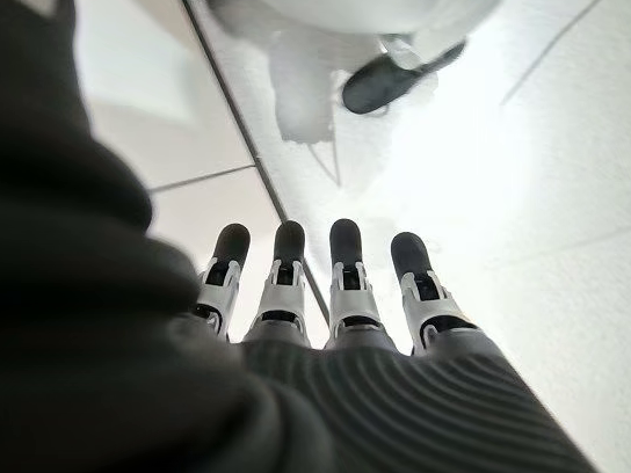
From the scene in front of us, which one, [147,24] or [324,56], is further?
[324,56]

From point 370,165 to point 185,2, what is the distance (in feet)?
1.259

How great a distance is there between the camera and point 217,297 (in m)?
0.101

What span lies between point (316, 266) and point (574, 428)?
0.525 meters

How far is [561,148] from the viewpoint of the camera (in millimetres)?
525

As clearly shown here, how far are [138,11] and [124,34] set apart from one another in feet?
0.211

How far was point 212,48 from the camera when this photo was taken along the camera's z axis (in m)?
0.590

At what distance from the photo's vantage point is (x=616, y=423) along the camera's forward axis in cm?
60.0

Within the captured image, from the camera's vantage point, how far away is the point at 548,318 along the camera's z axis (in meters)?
0.590

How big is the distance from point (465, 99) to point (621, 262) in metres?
0.338

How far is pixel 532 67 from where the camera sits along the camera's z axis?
19.89 inches

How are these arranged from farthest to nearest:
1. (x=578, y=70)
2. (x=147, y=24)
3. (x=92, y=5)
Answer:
1. (x=578, y=70)
2. (x=147, y=24)
3. (x=92, y=5)

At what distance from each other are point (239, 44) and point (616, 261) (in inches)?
27.08

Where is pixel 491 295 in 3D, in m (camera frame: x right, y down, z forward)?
(0.293, 0.098, 0.602)

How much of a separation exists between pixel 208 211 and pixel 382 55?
0.375 meters

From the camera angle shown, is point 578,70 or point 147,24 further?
point 578,70

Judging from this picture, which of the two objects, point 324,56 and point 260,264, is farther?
point 324,56

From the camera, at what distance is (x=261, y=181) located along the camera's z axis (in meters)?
0.541

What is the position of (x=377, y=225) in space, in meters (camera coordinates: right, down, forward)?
(0.108, -0.020, 0.615)

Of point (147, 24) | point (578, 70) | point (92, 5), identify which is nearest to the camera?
point (92, 5)

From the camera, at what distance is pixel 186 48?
0.465 m

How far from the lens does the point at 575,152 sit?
1.714 feet

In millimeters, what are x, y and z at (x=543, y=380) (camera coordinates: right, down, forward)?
(387, 247, 616)
